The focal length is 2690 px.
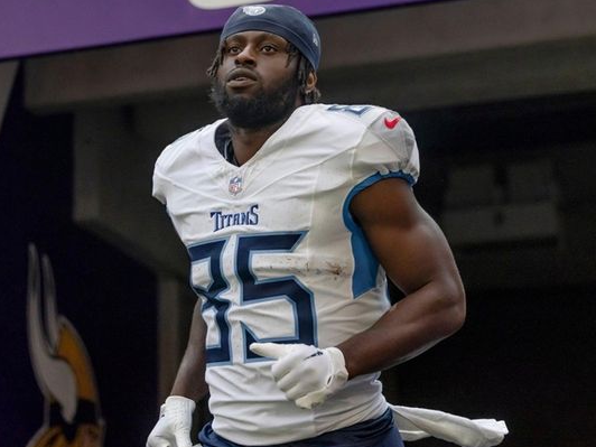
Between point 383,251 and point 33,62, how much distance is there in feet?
29.1

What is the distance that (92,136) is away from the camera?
1492 cm

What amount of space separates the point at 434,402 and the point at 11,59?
13.6m

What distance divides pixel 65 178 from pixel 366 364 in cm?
1001

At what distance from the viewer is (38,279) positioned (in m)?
13.6

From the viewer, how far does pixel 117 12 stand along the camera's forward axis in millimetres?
9586

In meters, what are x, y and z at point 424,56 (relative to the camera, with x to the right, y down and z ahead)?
(0.57, -0.75, 12.08)

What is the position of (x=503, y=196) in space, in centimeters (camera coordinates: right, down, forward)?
(133, -17, 1736)

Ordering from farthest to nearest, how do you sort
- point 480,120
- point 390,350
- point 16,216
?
point 480,120 > point 16,216 > point 390,350

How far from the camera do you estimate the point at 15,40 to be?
9.76m

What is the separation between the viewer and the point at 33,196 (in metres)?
13.7

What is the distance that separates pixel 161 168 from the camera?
18.3 feet

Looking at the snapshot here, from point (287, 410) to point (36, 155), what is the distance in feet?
29.6

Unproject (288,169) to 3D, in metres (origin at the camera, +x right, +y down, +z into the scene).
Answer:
(-0.02, -0.10, 5.12)

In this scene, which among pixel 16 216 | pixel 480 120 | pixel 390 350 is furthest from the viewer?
pixel 480 120

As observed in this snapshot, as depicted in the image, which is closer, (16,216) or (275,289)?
(275,289)

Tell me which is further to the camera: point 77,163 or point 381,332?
point 77,163

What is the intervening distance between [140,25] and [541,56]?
402 centimetres

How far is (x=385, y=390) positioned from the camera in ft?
76.1

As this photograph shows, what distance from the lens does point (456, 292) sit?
4934mm

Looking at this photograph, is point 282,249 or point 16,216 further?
point 16,216

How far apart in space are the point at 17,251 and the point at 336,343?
27.5ft

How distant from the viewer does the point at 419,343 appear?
4.83 meters
